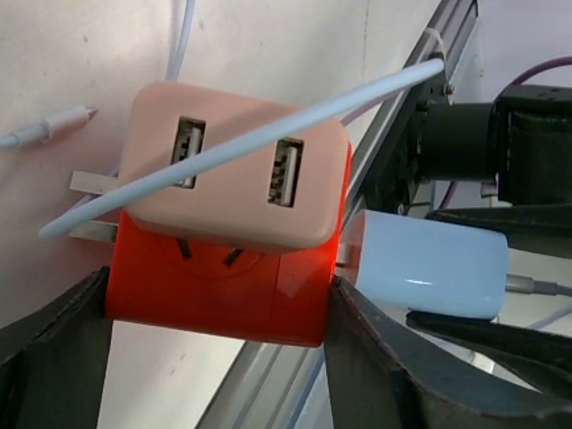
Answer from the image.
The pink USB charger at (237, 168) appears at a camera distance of 109 millimeters.
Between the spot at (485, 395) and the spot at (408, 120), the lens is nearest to the spot at (485, 395).
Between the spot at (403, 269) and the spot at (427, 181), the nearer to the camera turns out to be the spot at (403, 269).
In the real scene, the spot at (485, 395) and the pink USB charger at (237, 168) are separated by 64 millimeters, point to point.
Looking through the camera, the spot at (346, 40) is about 332 millimeters away.
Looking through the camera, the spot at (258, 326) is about 133 millimeters away.
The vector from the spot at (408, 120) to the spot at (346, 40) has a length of 104 millimeters.
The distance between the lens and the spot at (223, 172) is 109 millimeters.
